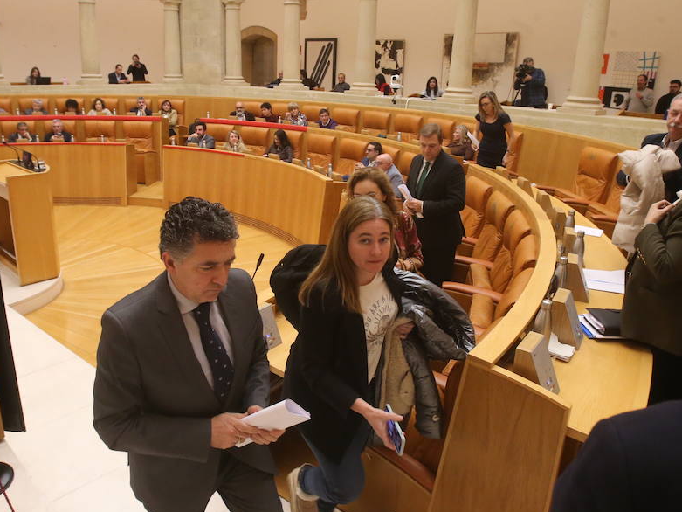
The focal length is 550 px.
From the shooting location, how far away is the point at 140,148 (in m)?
9.19

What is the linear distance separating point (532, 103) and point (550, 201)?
662 centimetres

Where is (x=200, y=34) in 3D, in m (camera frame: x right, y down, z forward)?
(-3.72, -5.85, 14.02)

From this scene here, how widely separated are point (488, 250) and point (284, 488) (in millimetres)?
2231

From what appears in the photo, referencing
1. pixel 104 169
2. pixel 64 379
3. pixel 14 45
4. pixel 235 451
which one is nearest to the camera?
pixel 235 451

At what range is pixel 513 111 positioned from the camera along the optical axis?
28.9 feet

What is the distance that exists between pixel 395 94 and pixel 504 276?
8723mm

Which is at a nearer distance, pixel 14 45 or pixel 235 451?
pixel 235 451

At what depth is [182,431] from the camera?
161 cm

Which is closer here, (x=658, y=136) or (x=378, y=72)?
(x=658, y=136)

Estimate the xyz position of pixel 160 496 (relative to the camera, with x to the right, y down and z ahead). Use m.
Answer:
(-0.55, 0.73, 1.72)

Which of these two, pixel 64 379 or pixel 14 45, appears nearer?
pixel 64 379

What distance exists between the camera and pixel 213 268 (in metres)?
1.55

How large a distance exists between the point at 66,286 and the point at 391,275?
15.6 feet

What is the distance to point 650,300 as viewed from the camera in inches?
84.8

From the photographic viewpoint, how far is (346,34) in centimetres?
1574

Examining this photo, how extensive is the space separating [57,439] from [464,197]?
272cm

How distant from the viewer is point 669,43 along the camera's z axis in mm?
10593

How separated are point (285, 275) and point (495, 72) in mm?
12309

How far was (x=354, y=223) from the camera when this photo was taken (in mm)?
1826

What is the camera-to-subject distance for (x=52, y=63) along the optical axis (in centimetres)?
1509

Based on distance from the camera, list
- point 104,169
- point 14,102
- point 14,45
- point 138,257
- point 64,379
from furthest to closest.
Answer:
point 14,45, point 14,102, point 104,169, point 138,257, point 64,379

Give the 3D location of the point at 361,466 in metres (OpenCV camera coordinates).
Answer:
(0.07, 0.77, 2.10)
